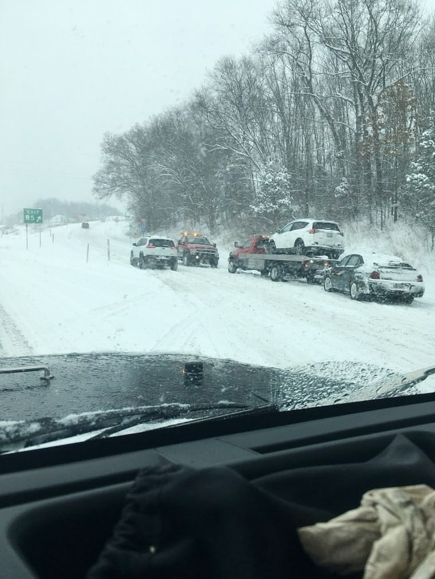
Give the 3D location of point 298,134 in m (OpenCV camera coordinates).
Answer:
(1.08, -2.07, 8.18)

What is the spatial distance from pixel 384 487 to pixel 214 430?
105cm

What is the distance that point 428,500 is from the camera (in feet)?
5.69

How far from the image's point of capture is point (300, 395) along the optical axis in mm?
3689

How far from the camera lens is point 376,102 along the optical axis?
800cm

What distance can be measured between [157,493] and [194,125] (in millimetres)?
6701

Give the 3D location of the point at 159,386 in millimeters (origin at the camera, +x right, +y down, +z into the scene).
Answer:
(-354, 597, 3777)

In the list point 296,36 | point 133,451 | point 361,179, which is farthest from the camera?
point 361,179

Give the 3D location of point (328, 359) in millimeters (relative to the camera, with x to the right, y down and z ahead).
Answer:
(1156, 728, 6371)

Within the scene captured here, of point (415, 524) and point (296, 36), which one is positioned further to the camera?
point (296, 36)

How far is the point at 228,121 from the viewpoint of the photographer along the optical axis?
7.96 meters

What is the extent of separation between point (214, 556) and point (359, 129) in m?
7.53

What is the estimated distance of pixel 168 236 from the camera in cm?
1005

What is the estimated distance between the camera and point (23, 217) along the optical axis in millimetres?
5633

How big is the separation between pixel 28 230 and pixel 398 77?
5.00m

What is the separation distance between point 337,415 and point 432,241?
25.0 ft

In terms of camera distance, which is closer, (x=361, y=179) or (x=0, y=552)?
(x=0, y=552)

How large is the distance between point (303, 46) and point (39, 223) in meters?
3.86

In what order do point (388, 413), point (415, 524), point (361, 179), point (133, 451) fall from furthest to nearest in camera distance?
point (361, 179), point (388, 413), point (133, 451), point (415, 524)

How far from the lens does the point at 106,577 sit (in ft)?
4.80

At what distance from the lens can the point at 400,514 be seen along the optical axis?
1633mm

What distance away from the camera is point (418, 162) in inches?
358

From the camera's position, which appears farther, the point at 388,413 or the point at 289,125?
the point at 289,125
